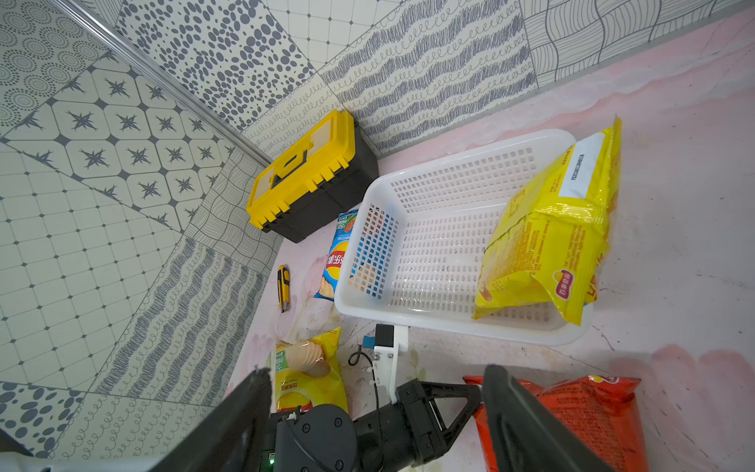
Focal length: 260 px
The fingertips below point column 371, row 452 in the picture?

No.

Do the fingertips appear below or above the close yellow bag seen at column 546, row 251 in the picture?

The fingertips appear below the close yellow bag seen at column 546, row 251 in the picture.

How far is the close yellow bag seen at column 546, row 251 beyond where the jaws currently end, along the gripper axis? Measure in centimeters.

About 13.0 cm, forward only.

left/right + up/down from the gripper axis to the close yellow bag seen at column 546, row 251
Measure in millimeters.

Shift 144 mm right and 26 mm down.

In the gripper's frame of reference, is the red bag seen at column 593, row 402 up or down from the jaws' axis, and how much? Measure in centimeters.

Move the gripper 16.2 cm down.

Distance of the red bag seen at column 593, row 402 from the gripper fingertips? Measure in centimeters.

Close to 28.2 cm.

